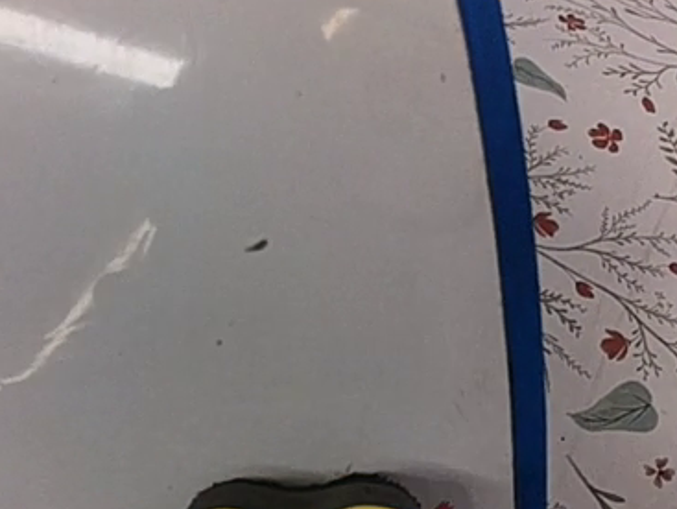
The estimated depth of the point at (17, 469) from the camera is 8.7cm.
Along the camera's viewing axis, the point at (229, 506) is 7.9cm out.
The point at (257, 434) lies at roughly 9.0cm from the camera.
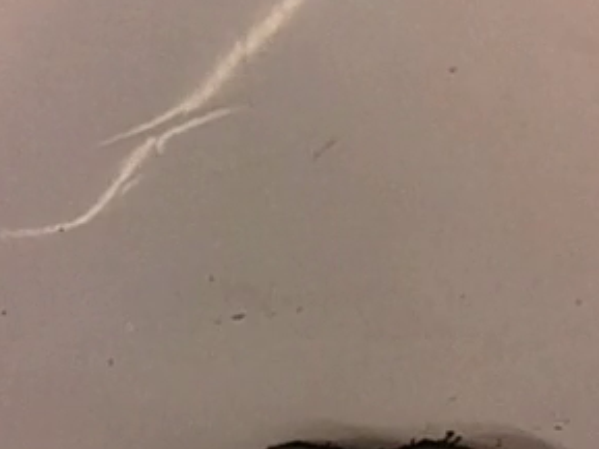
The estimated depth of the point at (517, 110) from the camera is 7.3cm.
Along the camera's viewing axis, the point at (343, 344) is 8.8cm out.
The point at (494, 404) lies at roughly 9.0cm from the camera.
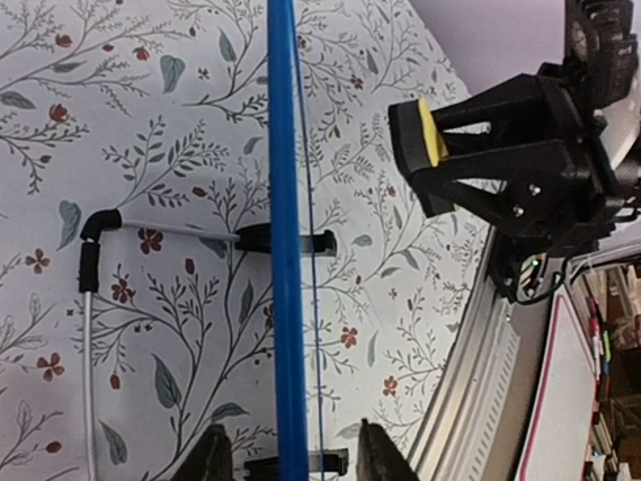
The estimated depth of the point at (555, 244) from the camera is 22.5cm.
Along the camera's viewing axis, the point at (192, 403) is 24.0cm out.
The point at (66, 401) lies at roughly 19.1cm from the camera.
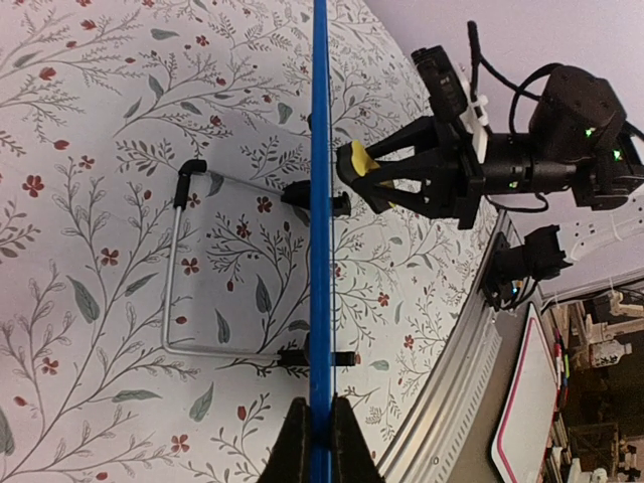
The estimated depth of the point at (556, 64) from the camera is 19.4cm.
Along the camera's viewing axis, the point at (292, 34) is 42.4cm out.
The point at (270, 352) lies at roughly 26.7cm from the camera.
